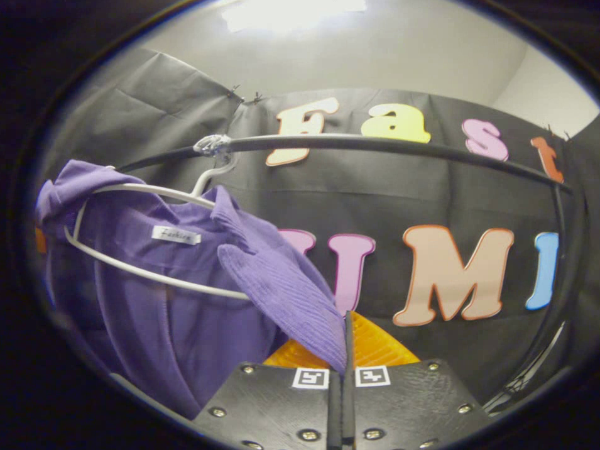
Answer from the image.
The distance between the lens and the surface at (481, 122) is 0.45 m.
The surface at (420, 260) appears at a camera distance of 0.40 m.
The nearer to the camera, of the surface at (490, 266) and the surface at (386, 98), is the surface at (490, 266).
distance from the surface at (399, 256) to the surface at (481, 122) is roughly 0.75 m
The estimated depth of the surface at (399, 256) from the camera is 0.43 m.
